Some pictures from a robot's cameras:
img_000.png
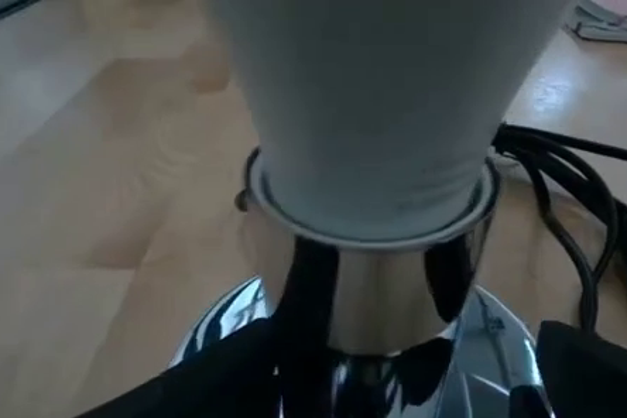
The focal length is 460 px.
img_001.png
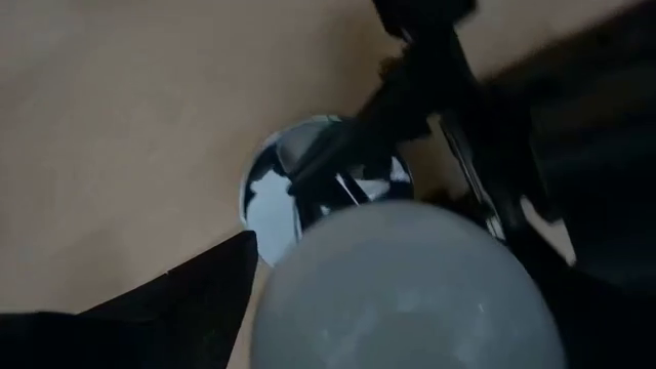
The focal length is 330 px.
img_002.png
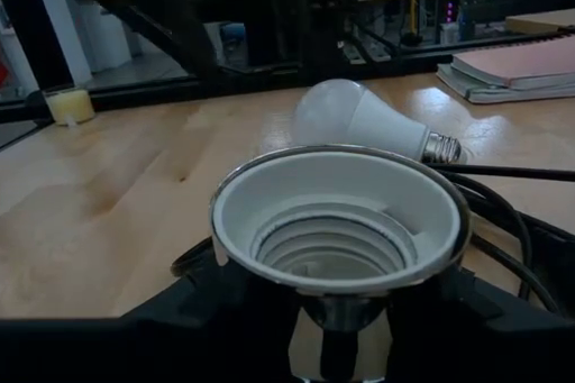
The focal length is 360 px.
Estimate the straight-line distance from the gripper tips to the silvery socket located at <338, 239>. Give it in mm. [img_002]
Around 7 millimetres.
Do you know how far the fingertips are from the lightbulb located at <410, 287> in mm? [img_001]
Around 49 millimetres.
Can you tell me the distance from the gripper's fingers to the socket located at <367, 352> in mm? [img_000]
Around 23 millimetres.
